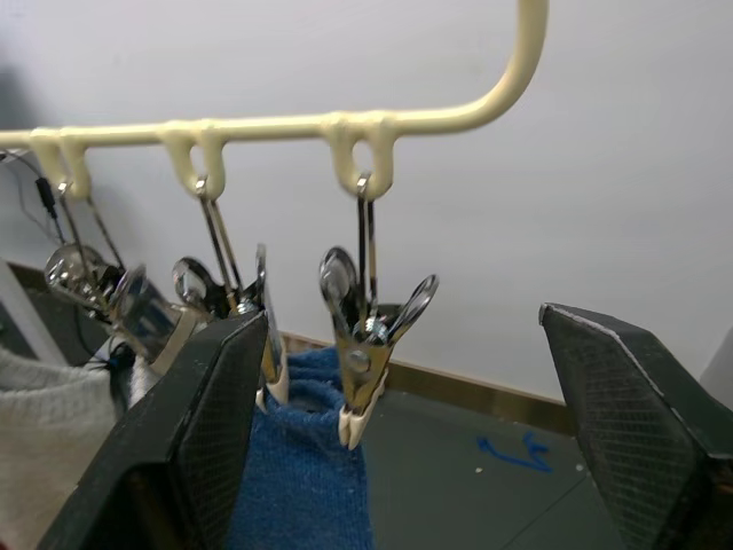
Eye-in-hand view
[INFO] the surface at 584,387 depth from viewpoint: 9 centimeters
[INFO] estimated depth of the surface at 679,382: 7 centimeters
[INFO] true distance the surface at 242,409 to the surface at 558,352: 7 centimeters
